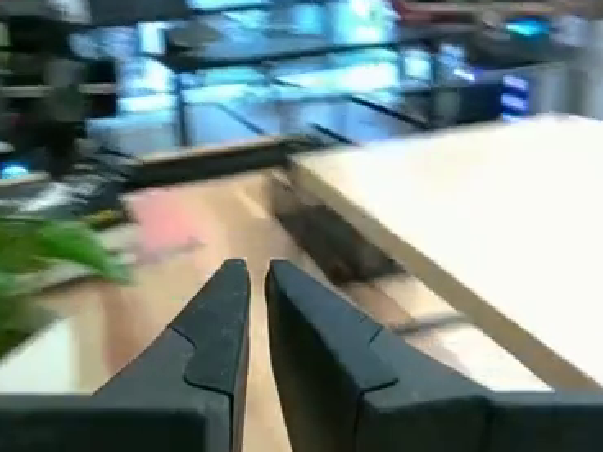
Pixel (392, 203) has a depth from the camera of 258 millimetres.
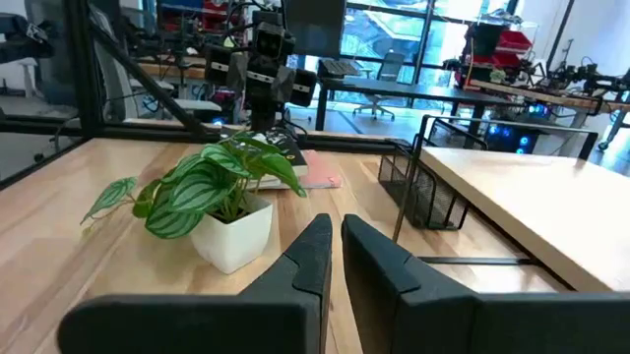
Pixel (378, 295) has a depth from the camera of 67 millimetres.
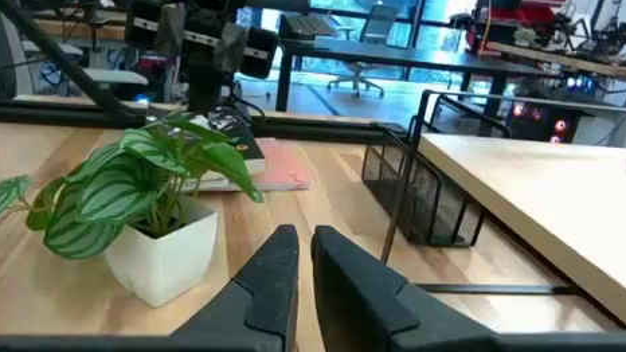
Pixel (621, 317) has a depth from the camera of 178 millimetres.
